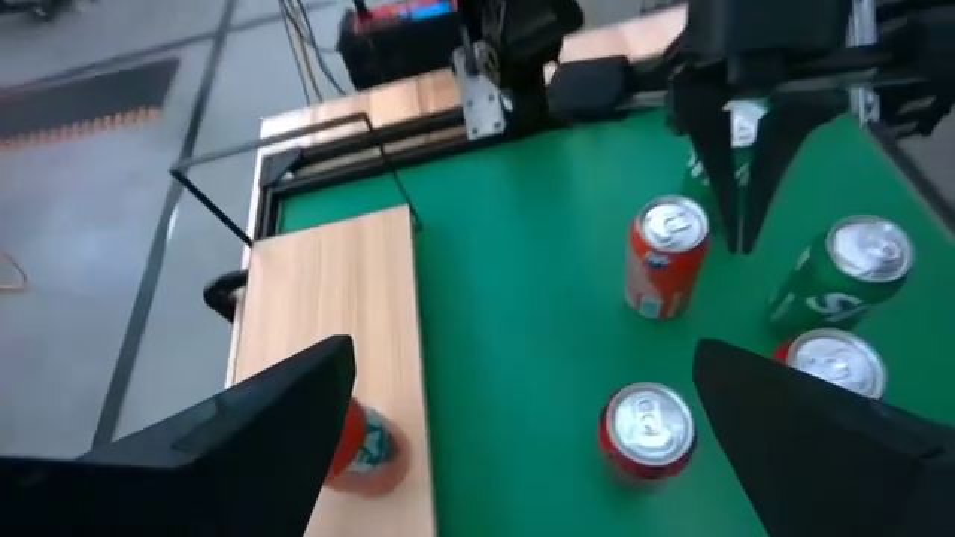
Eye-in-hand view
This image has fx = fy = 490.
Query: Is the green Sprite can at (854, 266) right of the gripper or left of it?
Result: right
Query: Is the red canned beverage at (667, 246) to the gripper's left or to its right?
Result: right
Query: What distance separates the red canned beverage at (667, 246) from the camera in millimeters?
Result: 380
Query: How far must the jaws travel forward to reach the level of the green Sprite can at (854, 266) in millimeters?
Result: 226
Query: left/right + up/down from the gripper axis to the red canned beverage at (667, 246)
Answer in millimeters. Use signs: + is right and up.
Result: (135, -55)
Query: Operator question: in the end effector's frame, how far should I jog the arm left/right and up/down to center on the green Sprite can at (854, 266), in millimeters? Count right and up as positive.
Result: (254, -56)
